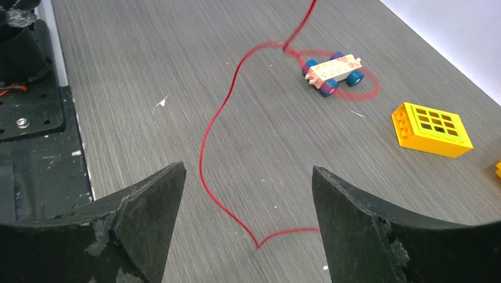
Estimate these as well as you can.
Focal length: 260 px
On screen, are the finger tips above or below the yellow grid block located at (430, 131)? In the photo, the finger tips are below the yellow grid block located at (430, 131).
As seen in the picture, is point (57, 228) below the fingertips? Yes.
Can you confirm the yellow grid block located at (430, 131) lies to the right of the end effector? Yes
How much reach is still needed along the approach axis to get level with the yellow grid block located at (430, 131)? 0.163 metres or so.
